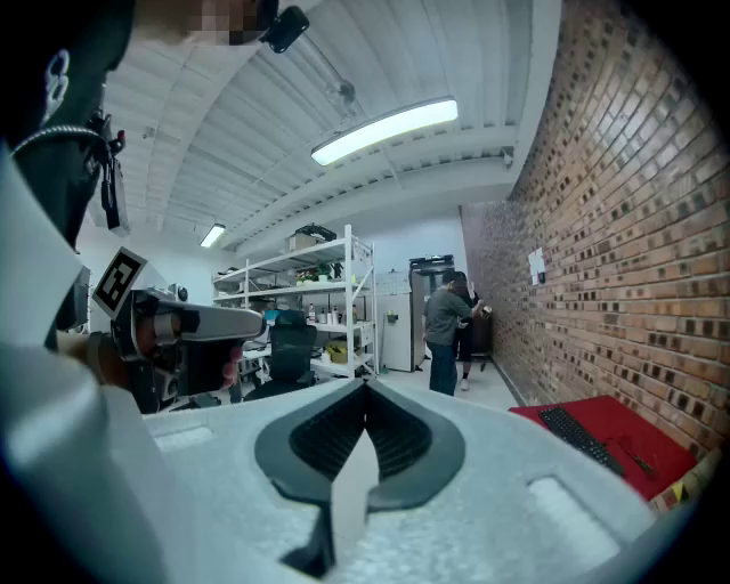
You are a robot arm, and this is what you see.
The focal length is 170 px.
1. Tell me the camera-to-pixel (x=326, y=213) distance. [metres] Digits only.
2.50
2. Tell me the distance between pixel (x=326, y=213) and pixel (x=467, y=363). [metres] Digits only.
3.07
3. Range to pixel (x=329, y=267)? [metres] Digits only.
1.97
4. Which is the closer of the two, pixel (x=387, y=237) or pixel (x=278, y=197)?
pixel (x=278, y=197)
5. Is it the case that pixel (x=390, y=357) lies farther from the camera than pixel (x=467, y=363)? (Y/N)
Y
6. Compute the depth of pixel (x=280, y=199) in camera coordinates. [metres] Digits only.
2.35
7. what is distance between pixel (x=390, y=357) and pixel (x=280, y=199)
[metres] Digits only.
3.22
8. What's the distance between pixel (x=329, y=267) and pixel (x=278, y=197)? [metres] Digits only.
1.55
